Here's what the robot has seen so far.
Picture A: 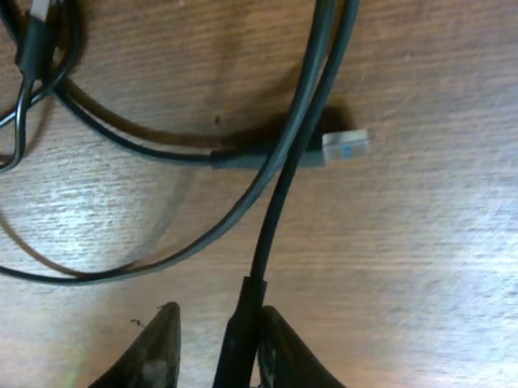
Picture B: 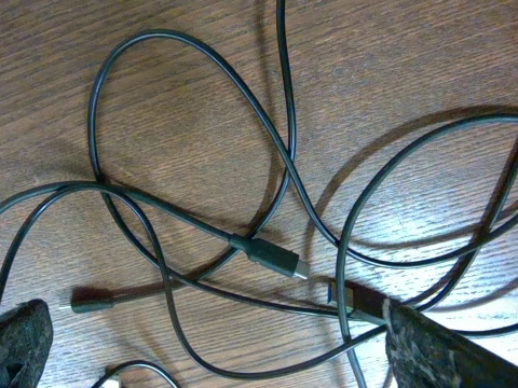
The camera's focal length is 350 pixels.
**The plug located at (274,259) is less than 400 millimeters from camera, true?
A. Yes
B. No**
A

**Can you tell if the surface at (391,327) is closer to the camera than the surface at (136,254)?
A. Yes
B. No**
A

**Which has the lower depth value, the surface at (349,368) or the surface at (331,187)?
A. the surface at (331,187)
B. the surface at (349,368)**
A

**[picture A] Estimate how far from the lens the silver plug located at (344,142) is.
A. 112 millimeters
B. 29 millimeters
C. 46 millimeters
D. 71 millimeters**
A

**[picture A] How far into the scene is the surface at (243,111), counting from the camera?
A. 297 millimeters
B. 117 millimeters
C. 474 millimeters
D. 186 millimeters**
B

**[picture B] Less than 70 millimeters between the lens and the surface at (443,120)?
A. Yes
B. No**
B

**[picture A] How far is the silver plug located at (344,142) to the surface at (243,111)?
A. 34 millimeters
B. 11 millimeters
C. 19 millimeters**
A

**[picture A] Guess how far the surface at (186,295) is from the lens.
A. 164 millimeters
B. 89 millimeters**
A

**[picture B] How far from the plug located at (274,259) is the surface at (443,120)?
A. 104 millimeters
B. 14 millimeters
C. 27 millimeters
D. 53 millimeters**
A

